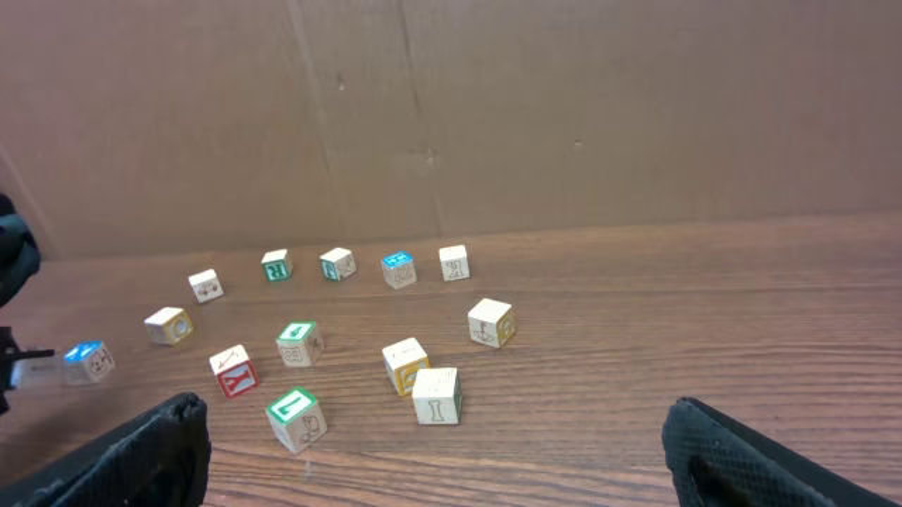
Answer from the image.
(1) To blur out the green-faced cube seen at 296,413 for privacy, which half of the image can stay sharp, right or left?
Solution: right
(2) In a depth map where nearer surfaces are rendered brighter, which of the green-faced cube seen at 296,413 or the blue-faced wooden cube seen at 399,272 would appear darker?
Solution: the blue-faced wooden cube
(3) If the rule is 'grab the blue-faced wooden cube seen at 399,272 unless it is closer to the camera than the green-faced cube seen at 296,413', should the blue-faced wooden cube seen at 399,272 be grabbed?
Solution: yes
